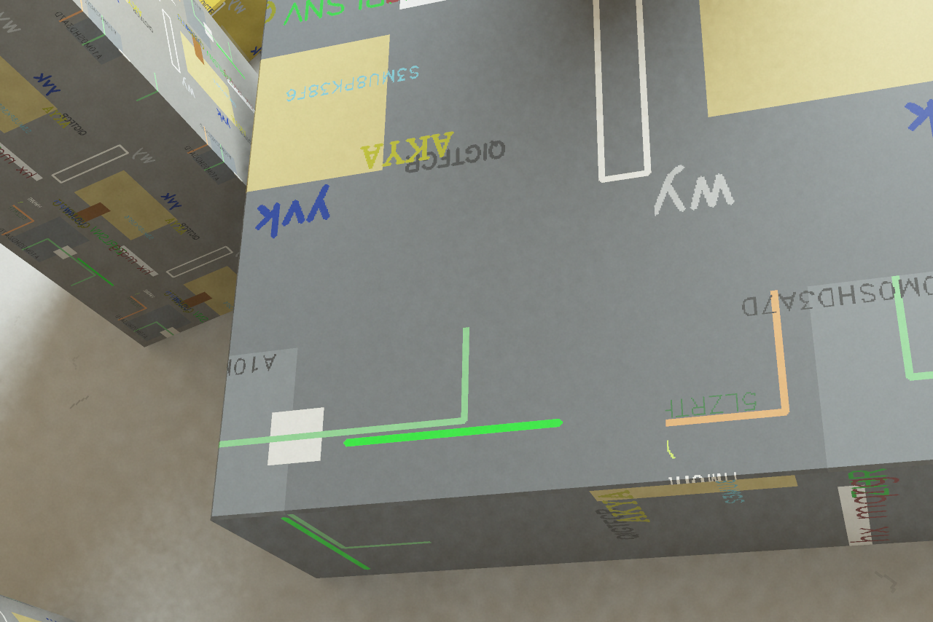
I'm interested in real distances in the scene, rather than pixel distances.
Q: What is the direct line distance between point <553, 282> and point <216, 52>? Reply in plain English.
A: Best guess: 5.7 inches.
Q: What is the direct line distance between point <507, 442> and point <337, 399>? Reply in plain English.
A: Best guess: 1.9 inches.
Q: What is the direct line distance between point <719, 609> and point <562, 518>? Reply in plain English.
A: Best guess: 2.2 inches.
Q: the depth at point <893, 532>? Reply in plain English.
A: Close to 12.2 inches.
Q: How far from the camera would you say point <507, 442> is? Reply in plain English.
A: 11.6 inches from the camera.
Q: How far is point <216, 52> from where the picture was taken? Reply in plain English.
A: It's roughly 15.2 inches from the lens.
